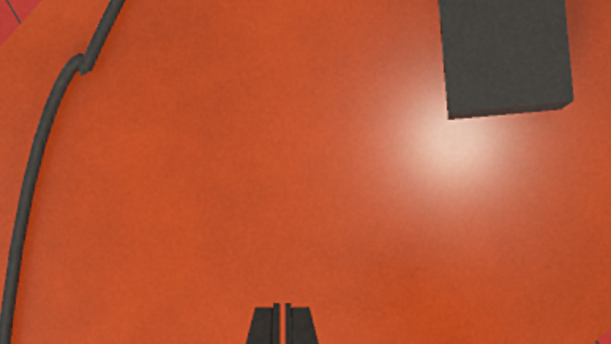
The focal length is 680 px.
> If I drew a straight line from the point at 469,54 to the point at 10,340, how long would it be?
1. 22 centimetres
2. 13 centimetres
1. 22 centimetres
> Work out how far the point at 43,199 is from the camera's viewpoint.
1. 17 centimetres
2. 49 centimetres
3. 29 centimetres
3. 29 centimetres
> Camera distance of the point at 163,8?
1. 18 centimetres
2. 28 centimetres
2. 28 centimetres
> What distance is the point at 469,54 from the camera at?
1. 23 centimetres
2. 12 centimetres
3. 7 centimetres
1. 23 centimetres
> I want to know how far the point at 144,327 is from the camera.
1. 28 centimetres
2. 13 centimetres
1. 28 centimetres
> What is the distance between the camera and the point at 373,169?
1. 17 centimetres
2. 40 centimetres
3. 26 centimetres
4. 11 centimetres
3. 26 centimetres
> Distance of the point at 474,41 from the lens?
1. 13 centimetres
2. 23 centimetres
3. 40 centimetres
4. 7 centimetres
2. 23 centimetres
